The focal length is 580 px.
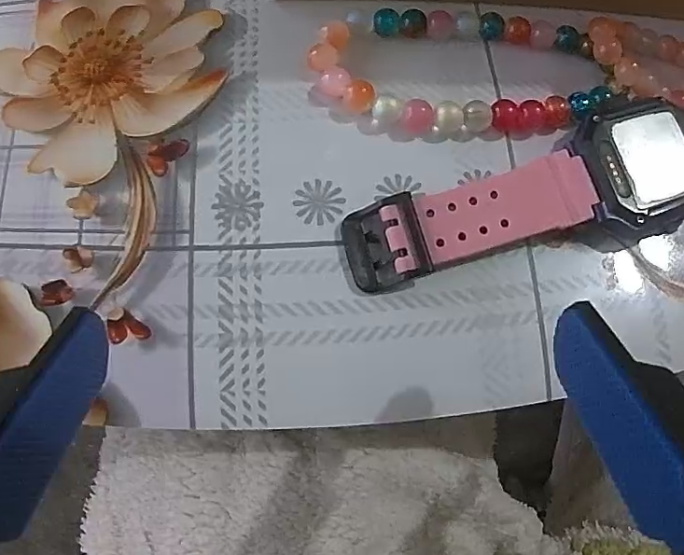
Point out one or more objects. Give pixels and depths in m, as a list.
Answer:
- small table (142,160): 0.169 m
- watch (607,169): 0.157 m

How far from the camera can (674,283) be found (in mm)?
164

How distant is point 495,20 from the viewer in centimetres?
17.7

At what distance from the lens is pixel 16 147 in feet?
0.54

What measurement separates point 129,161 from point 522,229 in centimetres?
12.1

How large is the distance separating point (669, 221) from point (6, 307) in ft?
0.68

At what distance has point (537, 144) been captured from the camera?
0.572ft

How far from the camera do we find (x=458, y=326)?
161 mm

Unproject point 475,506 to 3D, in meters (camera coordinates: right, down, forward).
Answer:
(0.054, 0.096, 0.219)

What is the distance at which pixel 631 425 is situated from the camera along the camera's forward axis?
0.08 metres

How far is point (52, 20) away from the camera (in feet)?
0.58

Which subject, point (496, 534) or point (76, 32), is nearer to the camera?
point (76, 32)

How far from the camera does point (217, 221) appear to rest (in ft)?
0.55

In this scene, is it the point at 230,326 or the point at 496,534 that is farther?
the point at 496,534

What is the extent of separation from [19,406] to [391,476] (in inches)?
5.84

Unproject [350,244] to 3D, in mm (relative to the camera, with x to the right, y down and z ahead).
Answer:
(2, -9, 162)

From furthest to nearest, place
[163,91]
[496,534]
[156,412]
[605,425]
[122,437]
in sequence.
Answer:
[496,534] > [122,437] > [163,91] > [156,412] > [605,425]
